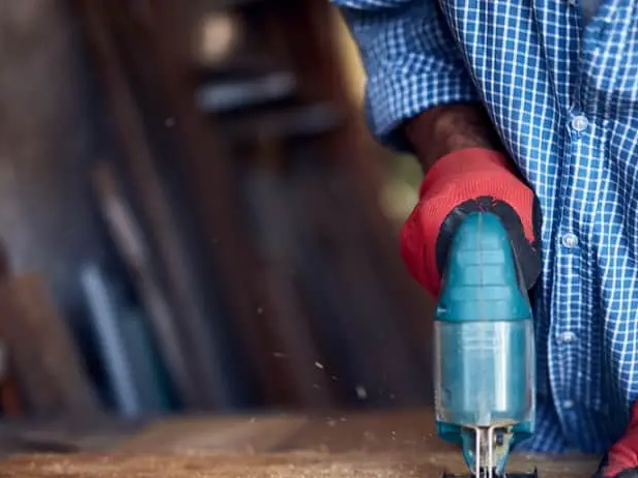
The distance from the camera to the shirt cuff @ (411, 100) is 55.1in.
